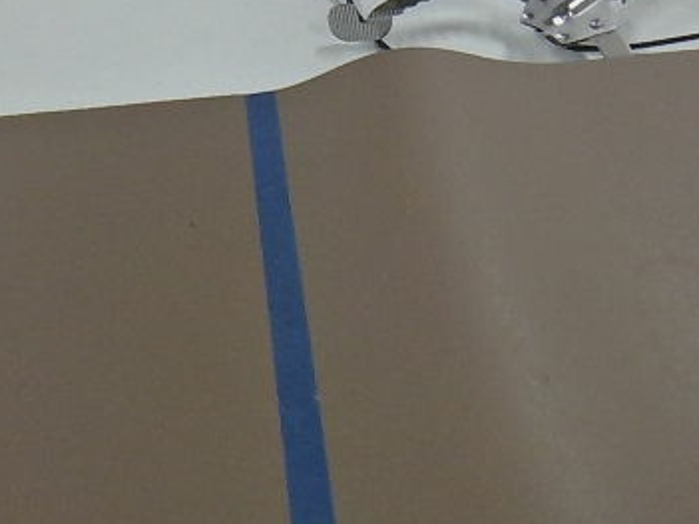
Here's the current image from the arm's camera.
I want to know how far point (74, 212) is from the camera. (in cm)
28.2 centimeters.
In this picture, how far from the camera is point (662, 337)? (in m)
0.241 meters.
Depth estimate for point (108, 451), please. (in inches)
8.9 inches.
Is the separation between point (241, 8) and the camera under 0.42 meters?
No.
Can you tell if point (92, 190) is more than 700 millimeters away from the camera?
No.
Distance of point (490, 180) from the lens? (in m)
0.285 meters.
